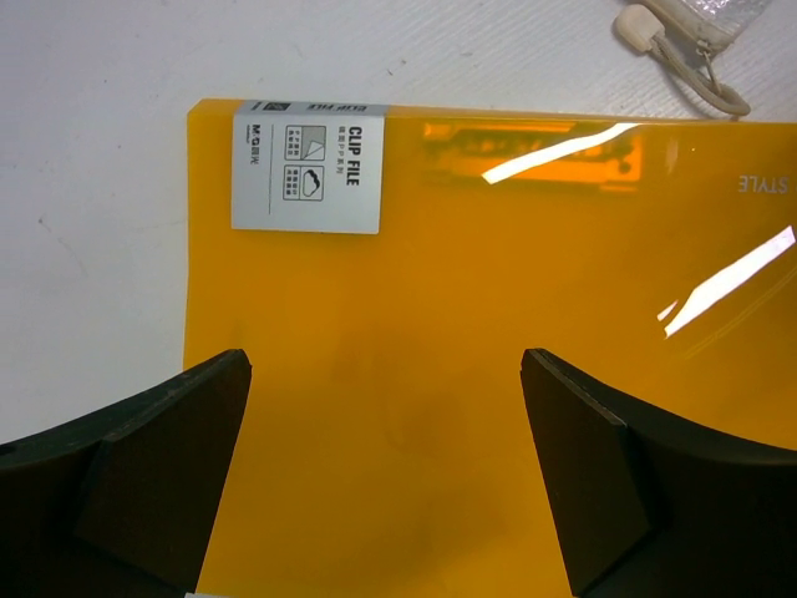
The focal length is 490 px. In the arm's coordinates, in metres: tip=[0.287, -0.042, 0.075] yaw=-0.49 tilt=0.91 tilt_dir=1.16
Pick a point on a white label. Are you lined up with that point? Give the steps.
White label: pixel (305, 158)
Where the gripper would land if lowered straight down: (407, 344)
Gap right in the picture ≈ -0.045 m
Gap up in the picture ≈ 0.084 m
Picture right, in the arm's axes = (cos(yaw), sin(yaw)) = (cos(-0.49), sin(-0.49)) = (0.882, -0.471)
Picture up, in the arm's axes = (-sin(yaw), cos(yaw)) = (0.471, 0.882)
Move = gap right · picture right + gap up · picture up = -0.045 · (0.882, -0.471) + 0.084 · (0.471, 0.882) = (0.000, 0.095) m
Target = tip + move = (0.287, -0.042) + (0.000, 0.095) = (0.287, 0.053) m
Length of the move = √(0.000² + 0.095²) = 0.095 m
Lined up (within 0.02 m)? 0.095 ≥ 0.02, so no
